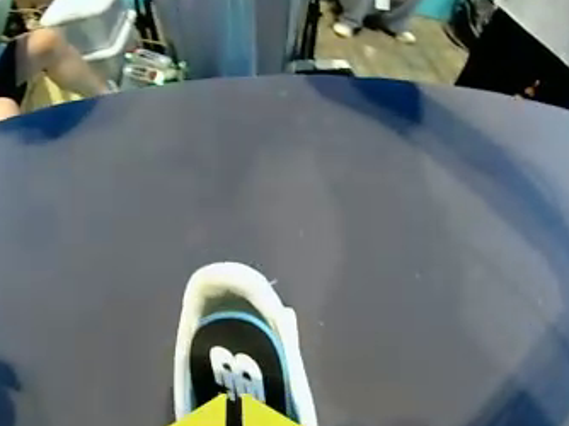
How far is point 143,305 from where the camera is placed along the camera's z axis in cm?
28.6

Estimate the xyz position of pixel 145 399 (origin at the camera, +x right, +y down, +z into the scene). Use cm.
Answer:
(-10.9, 14.9, 24.6)

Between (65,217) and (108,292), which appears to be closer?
(108,292)

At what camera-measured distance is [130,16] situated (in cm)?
150.0

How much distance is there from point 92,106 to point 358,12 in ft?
5.959

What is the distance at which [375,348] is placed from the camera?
0.932 ft

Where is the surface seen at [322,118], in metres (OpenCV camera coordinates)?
(0.046, -0.111, 0.413)

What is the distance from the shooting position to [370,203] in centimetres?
35.7

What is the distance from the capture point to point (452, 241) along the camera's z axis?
0.344 meters

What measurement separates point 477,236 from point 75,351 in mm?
414

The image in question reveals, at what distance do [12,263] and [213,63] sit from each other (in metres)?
0.590

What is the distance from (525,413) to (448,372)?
4.33 inches

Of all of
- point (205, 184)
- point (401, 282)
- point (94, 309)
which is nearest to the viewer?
point (94, 309)

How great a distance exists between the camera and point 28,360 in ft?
0.809

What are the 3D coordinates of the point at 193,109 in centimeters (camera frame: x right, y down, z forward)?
(-10.5, -12.5, 40.8)

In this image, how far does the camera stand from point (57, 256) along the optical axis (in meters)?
0.302

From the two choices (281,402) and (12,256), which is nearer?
(281,402)

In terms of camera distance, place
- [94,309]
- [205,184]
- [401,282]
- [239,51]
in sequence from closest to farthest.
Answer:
[94,309]
[401,282]
[205,184]
[239,51]

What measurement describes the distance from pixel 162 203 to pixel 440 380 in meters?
0.310

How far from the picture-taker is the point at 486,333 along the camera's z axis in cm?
29.7

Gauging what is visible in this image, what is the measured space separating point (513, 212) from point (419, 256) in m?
0.159

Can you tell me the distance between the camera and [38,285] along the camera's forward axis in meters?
0.285

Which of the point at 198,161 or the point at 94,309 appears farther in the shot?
the point at 198,161
